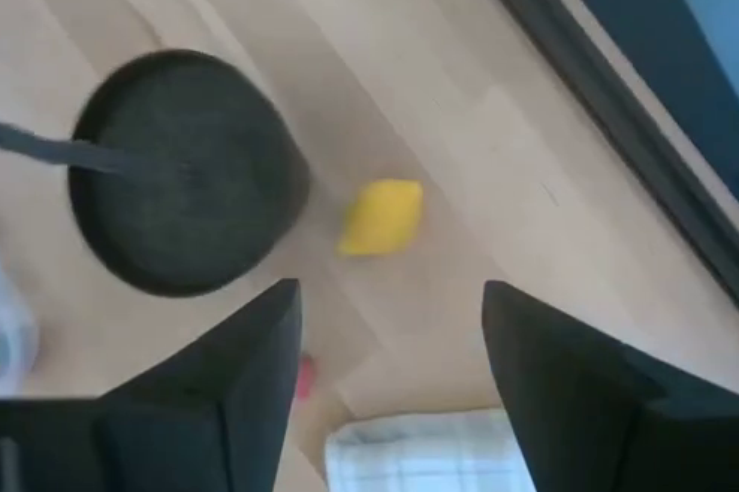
### Give me the fingertip distance to the small yellow lemon-shaped fruit. Use centimetres.
19.0 centimetres

